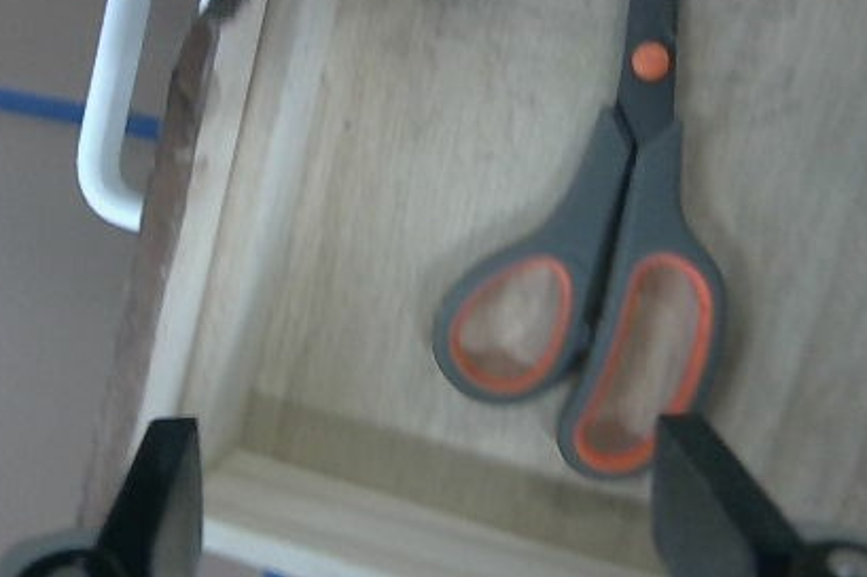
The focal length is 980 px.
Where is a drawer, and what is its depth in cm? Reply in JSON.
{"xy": [380, 124], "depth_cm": 29.3}
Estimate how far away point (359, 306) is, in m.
0.294
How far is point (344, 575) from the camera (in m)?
0.261
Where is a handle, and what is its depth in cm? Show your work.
Pixel: (660, 336)
Edge pixels: (608, 292), (720, 324)
Size in the image = √((720 − 608)² + (324 − 292)²) = 116 px
Actual size ≈ 3.1 cm
Distance from the camera = focal length × actual size ÷ size in the image = 980 × 3.1 ÷ 116 = 26.2 cm
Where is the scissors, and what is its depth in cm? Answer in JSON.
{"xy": [611, 287], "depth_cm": 26.7}
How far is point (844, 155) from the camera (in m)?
0.269
